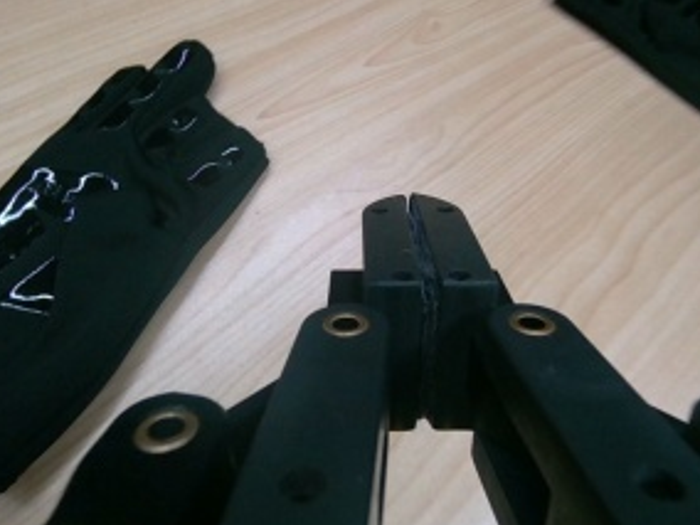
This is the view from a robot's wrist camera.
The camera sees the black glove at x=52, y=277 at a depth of 229 mm.
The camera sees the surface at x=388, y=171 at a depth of 285 mm.
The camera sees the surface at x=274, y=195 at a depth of 271 mm.
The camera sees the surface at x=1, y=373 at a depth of 207 mm.
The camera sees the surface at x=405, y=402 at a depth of 87 mm.
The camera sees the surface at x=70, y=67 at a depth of 293 mm.
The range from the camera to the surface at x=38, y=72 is 290 mm.
